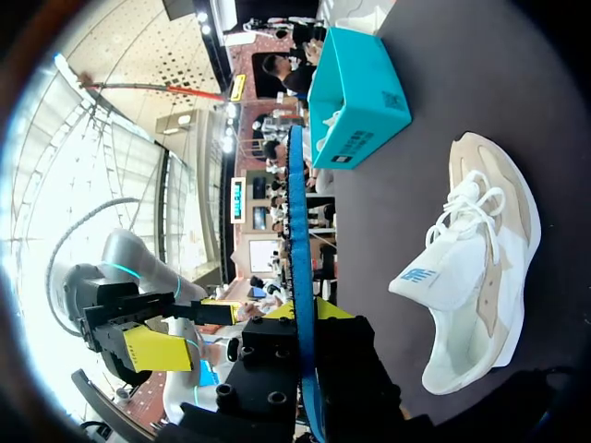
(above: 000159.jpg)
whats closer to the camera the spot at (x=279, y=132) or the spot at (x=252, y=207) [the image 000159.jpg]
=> the spot at (x=279, y=132)
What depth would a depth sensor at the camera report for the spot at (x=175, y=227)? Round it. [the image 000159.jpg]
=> approx. 5.3 m
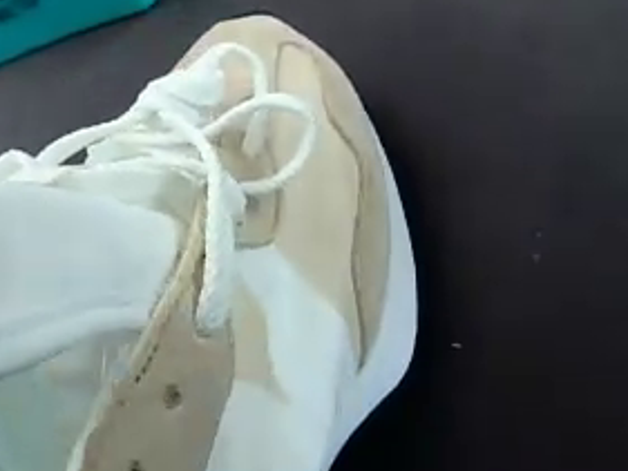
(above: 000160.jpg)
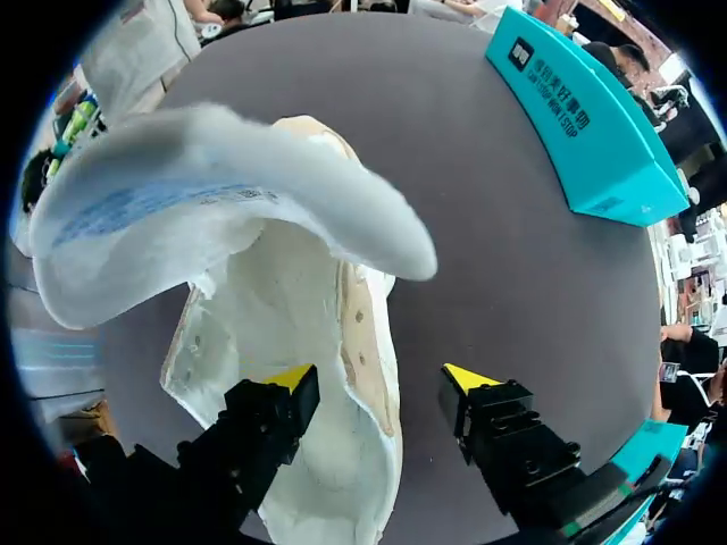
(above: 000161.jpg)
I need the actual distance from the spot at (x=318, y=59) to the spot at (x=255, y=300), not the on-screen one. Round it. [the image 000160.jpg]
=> approx. 0.1 m
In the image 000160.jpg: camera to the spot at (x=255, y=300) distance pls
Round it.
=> approx. 0.1 m
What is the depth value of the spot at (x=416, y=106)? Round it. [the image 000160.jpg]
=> approx. 0.2 m
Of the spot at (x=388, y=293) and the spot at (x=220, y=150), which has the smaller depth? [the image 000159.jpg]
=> the spot at (x=388, y=293)
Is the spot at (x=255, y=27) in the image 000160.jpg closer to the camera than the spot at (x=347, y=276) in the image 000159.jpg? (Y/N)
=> Y
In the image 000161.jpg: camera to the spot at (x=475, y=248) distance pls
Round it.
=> approx. 0.2 m
